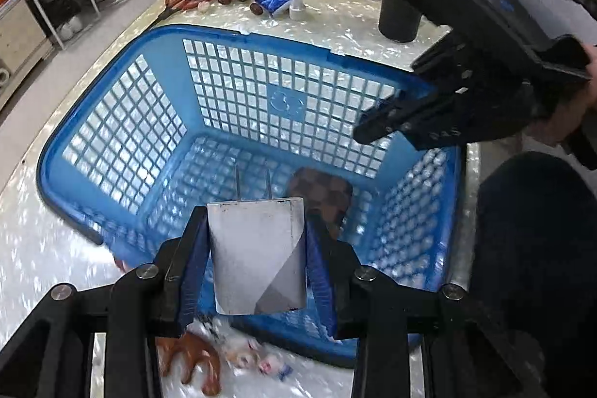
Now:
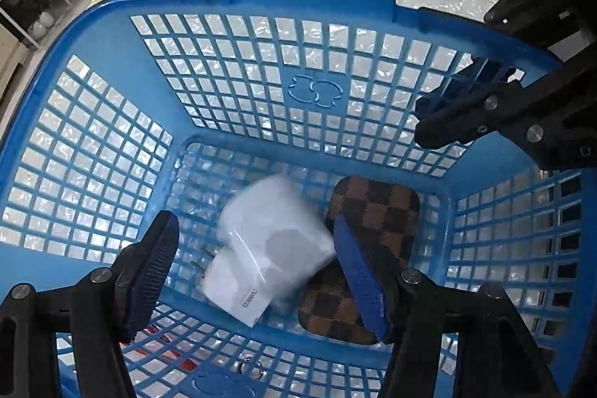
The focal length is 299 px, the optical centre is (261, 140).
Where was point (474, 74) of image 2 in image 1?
[391, 98]
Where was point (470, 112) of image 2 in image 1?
[380, 118]
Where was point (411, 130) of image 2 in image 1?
[348, 135]
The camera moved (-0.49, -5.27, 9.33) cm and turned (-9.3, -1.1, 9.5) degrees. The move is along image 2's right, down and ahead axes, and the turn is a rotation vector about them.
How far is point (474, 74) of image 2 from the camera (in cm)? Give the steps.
In image 1: (391, 98)
Lens distortion: too large to triangulate
Depth by eye ≈ 10.8 cm
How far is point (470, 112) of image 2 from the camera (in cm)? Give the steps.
In image 1: (380, 118)
Lens distortion: too large to triangulate
Depth by eye ≈ 10.3 cm
